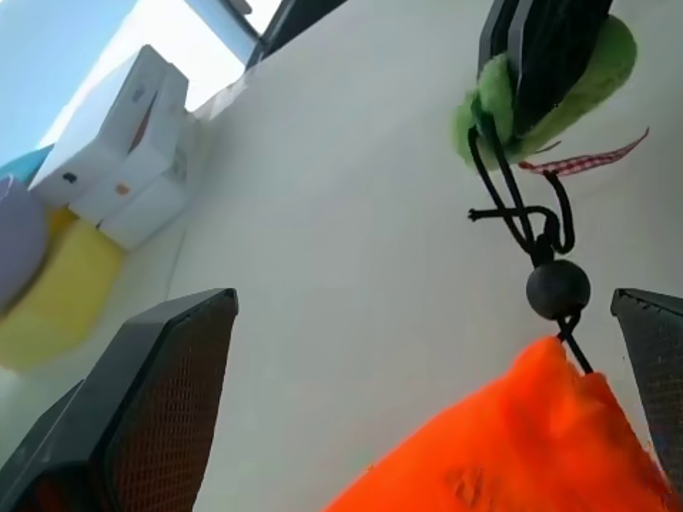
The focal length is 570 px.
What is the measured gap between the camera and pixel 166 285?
16.84 inches

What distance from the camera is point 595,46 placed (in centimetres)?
16.8

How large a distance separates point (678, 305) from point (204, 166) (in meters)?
0.496

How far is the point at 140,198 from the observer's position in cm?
48.7

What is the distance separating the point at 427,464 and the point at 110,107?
0.442 m

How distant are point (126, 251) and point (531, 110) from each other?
0.431 meters

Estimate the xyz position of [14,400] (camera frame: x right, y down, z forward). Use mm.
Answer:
(-270, 120, 472)

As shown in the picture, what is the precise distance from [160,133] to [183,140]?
45 mm

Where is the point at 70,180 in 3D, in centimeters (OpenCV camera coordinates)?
(-22.4, -6.2, 47.6)

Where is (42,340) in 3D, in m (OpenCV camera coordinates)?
(-0.234, 0.066, 0.448)

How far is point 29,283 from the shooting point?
1.463 ft

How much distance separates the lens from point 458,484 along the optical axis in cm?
14.7

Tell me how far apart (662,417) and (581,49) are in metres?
0.119

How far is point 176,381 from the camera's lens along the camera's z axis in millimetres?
75

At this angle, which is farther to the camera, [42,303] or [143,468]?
[42,303]

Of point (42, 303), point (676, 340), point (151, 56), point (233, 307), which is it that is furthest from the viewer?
point (151, 56)

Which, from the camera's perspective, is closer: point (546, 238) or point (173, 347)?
point (173, 347)

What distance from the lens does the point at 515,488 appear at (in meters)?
0.135

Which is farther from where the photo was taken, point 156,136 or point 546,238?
point 156,136

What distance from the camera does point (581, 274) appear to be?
0.488 ft

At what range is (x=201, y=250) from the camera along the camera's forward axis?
427 mm

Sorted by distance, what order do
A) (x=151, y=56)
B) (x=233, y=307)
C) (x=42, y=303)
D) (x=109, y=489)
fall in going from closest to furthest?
1. (x=109, y=489)
2. (x=233, y=307)
3. (x=42, y=303)
4. (x=151, y=56)
